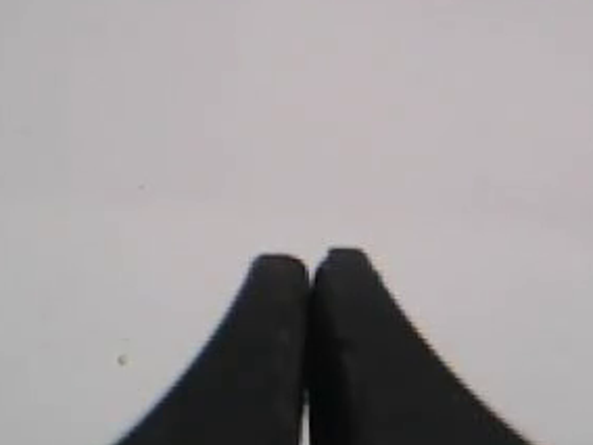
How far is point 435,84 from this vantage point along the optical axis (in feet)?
1.804

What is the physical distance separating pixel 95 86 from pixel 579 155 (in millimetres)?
251

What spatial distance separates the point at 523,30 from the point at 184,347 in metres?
0.320

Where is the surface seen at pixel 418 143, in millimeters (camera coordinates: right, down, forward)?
(60, -39, 505)

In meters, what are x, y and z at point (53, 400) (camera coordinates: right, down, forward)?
(-0.085, 0.061, 0.373)

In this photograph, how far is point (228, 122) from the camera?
517 mm

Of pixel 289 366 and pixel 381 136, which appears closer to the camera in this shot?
pixel 289 366

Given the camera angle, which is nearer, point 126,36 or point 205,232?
point 205,232

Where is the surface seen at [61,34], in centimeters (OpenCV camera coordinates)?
(-13.6, -10.8, 58.6)

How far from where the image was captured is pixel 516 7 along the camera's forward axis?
2.082 feet

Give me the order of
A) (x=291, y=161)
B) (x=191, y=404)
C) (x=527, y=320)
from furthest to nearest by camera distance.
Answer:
1. (x=291, y=161)
2. (x=527, y=320)
3. (x=191, y=404)

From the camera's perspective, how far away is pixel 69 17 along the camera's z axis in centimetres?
60.3

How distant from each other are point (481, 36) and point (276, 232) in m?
0.226

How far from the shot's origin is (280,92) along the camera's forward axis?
1.777 feet

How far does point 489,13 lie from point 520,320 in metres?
0.279

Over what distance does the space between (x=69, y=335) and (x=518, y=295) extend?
175 mm

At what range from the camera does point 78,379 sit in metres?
0.381

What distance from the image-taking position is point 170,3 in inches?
24.52

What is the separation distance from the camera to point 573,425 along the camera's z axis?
0.364 meters

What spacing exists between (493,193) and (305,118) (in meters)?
0.106

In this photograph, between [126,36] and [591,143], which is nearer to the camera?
[591,143]

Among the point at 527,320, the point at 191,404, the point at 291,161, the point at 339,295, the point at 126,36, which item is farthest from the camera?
the point at 126,36

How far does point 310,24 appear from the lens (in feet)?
1.995
